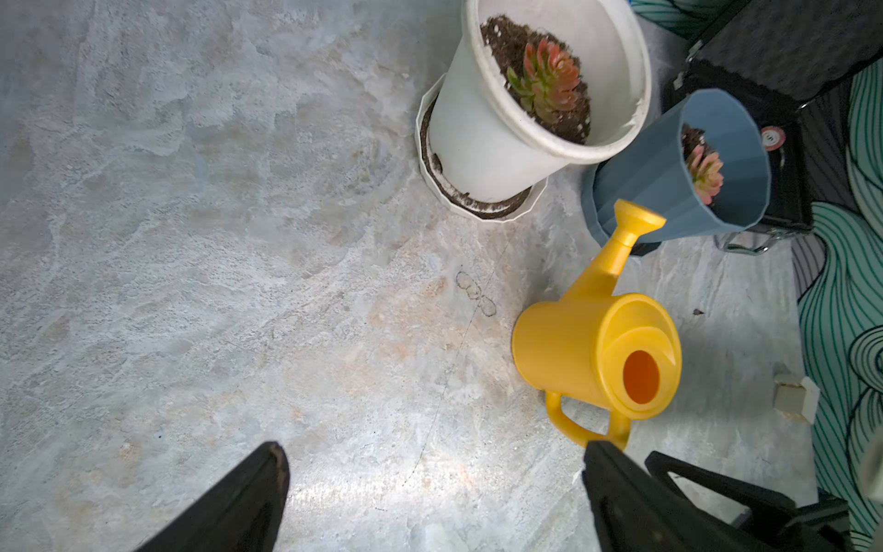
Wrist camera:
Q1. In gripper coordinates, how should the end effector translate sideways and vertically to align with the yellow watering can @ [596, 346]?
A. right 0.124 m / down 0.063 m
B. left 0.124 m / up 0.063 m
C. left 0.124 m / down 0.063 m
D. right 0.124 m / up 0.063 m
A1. A

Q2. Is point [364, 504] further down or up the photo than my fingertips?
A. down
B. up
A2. A

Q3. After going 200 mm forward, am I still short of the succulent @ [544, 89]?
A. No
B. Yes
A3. B

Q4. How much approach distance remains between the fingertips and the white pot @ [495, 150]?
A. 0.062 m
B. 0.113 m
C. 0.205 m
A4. C

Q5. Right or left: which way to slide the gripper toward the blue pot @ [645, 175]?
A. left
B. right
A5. B

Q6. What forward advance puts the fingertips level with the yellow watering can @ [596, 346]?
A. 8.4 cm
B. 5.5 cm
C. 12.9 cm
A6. C

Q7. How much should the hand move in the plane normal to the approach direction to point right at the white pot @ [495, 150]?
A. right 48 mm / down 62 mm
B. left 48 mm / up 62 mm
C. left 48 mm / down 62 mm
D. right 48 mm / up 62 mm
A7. D

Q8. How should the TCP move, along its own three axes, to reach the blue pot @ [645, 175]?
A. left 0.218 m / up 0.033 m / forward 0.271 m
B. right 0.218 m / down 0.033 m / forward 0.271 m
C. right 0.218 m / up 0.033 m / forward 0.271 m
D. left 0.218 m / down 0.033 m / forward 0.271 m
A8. C

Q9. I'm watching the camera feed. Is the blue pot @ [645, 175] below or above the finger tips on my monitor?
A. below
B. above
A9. B

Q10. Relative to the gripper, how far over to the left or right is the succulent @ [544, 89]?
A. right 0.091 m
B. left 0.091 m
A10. A

